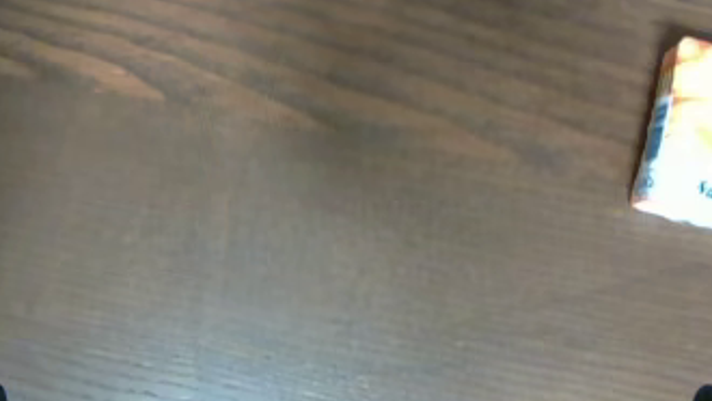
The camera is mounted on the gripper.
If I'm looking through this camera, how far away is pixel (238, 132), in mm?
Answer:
321 mm
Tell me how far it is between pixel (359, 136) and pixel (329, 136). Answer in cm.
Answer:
1.4 cm
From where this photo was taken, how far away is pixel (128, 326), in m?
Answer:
0.310 m
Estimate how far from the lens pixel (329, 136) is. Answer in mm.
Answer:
322 mm
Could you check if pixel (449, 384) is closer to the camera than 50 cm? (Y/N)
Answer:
Y
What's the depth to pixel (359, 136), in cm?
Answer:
32.2 cm
